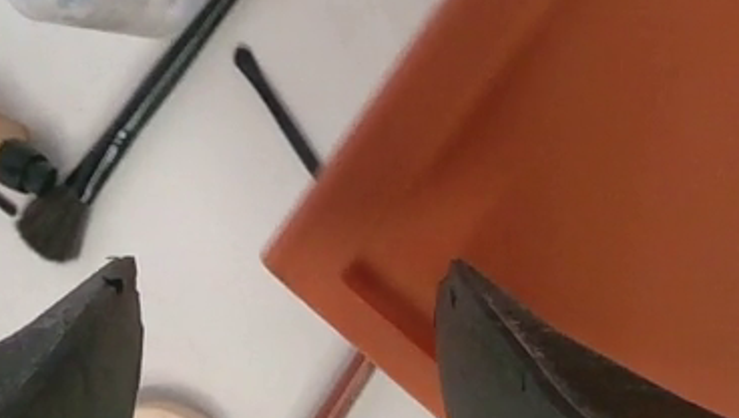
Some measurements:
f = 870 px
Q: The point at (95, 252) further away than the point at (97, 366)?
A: Yes.
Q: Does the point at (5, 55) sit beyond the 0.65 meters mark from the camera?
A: No.
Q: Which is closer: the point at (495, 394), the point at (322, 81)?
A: point at (495, 394)
